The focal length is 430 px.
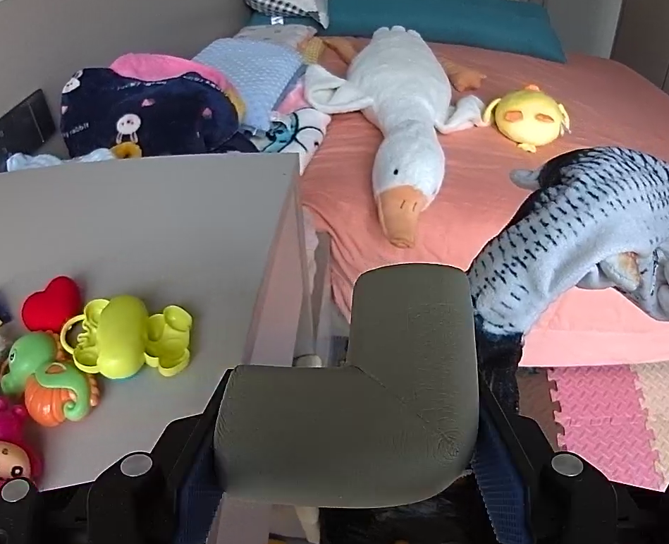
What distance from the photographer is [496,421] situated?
8.7 cm

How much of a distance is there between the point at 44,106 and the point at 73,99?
0.252ft

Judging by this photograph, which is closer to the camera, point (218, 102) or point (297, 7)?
point (218, 102)

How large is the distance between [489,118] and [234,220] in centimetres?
94.5

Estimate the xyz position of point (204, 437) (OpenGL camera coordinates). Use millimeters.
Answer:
(-29, -36, -87)

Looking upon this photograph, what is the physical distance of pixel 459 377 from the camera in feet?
0.312

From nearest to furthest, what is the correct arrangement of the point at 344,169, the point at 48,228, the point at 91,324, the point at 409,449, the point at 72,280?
the point at 409,449, the point at 91,324, the point at 72,280, the point at 48,228, the point at 344,169

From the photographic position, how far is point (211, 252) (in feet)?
1.011

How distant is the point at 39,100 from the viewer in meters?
0.568

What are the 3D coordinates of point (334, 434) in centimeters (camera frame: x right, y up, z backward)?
(0.0, -3.4, -8.7)

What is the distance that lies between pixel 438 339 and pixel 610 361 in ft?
3.843

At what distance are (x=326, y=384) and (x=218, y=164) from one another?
34.5 centimetres

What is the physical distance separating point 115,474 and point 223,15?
1692mm

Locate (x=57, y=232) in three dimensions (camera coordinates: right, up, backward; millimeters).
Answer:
(-250, 37, -334)

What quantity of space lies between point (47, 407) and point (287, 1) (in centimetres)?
176.6

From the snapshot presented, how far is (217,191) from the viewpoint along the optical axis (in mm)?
364

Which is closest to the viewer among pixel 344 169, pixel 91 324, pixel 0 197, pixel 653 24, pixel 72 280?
pixel 91 324

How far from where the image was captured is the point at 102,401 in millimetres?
219

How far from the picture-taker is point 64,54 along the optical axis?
2.008 feet

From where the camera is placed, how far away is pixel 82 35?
25.49 inches

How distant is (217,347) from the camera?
0.818ft

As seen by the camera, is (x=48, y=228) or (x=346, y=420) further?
(x=48, y=228)

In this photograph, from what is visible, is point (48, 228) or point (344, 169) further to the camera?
point (344, 169)
